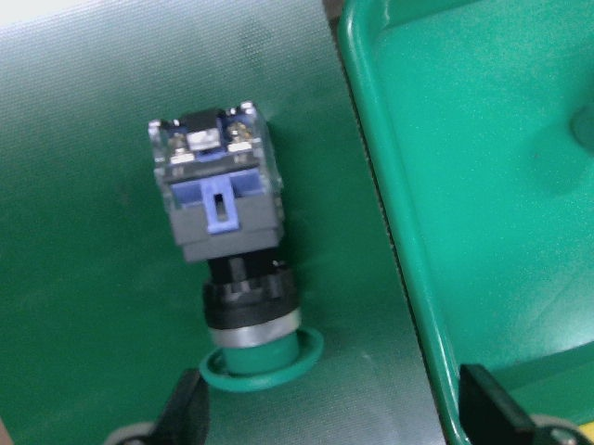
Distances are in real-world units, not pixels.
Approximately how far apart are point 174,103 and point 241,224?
4.8cm

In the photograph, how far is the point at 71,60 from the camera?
0.436 ft

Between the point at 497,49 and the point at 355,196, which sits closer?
the point at 355,196

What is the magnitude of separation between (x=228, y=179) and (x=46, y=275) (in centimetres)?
7.3

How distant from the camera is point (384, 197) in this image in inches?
7.77

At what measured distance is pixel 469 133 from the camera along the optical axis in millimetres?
219

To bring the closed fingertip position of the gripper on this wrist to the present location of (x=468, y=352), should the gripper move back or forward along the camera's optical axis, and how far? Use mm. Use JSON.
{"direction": "forward", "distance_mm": 80}

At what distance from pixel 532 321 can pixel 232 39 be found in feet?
0.707

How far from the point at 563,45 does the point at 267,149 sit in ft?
0.584

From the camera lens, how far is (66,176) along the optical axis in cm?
13.8

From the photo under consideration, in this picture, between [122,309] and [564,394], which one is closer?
[122,309]

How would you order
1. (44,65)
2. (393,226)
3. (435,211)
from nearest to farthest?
(44,65) < (393,226) < (435,211)

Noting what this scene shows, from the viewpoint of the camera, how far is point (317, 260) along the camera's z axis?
0.495ft

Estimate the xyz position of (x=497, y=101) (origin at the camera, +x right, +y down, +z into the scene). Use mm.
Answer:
(100, -61, 217)

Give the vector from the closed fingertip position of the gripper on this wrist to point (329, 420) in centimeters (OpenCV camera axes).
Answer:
(-0.1, 1.6, 0.1)

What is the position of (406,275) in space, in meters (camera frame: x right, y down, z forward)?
(0.051, 0.025, 0.205)

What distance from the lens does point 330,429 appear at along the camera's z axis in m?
0.162

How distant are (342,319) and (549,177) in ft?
0.489

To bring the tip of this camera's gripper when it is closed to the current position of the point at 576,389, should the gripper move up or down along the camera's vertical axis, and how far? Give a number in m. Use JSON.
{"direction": "down", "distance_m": 0.036}

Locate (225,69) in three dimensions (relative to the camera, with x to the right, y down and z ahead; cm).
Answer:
(-2.4, -4.9, 13.8)

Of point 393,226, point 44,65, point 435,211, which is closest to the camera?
point 44,65

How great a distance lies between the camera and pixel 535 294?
0.238 meters

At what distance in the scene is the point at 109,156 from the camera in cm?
13.8

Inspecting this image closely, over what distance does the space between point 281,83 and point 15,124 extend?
0.277ft

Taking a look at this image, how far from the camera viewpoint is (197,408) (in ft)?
0.429

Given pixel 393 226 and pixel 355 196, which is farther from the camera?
pixel 393 226

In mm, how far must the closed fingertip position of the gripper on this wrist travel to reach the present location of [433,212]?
107
